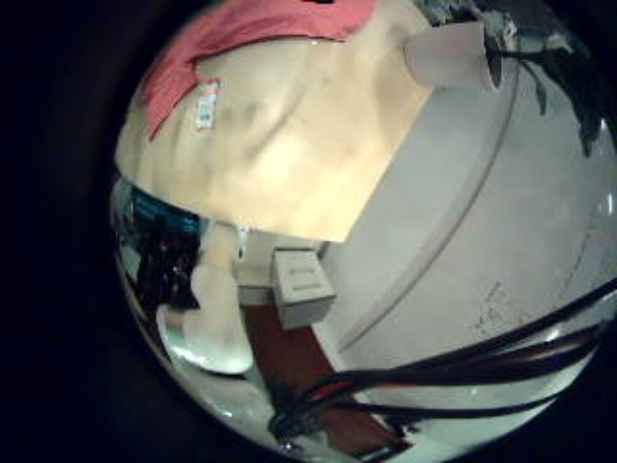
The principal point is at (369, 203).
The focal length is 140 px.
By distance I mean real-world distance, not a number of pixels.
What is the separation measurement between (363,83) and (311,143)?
0.176 metres

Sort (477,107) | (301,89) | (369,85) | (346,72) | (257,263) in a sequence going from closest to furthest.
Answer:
(301,89) < (346,72) < (369,85) < (477,107) < (257,263)

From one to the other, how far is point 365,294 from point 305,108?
1.027 m

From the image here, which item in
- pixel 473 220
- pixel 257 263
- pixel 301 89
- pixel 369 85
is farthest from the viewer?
pixel 257 263

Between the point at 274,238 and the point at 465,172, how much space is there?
4.543 feet

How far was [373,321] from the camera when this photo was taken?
78.2 centimetres

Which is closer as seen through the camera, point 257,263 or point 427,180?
point 427,180

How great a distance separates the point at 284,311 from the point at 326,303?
0.322 m

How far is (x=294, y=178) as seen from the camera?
28.4 cm

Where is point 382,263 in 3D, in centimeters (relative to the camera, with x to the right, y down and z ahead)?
(7.6, 36.8, 85.5)

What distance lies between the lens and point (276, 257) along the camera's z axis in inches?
38.73

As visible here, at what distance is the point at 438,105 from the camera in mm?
823

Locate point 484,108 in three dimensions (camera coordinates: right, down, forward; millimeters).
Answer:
(672, -558, 600)

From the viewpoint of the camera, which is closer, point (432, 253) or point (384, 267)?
point (432, 253)

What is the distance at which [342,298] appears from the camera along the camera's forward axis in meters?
1.006

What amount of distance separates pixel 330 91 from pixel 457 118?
83.0 centimetres

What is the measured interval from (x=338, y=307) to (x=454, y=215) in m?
1.103

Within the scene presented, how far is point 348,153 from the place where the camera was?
1.072 ft

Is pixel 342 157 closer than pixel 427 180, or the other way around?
pixel 342 157

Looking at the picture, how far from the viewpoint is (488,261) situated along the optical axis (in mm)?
487

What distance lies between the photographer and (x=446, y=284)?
0.581m

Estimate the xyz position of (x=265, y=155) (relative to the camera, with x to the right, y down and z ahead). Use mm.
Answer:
(-200, -92, 228)

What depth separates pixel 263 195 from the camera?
0.850 feet
